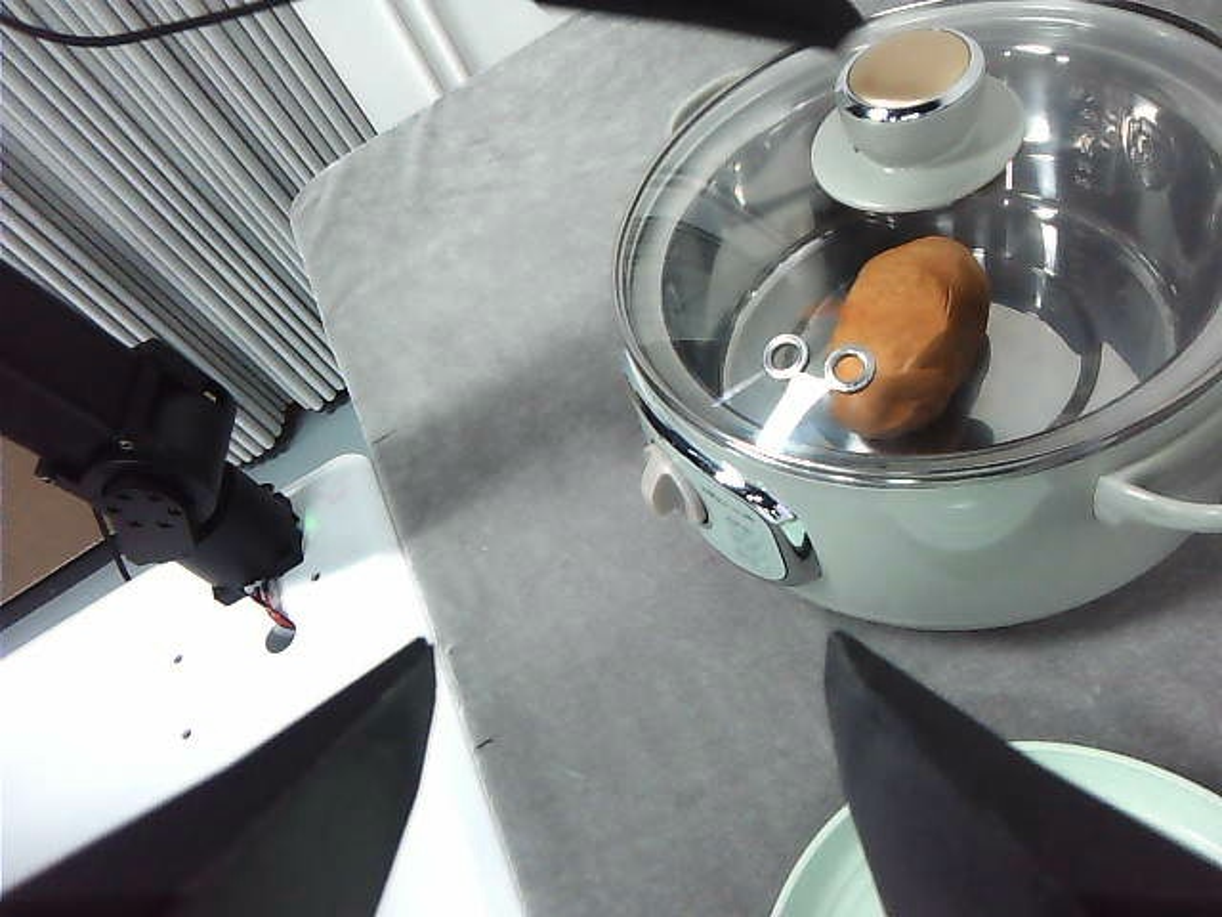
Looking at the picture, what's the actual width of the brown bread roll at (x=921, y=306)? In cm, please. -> 5.9 cm.
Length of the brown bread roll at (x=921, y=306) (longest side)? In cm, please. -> 8.7 cm.
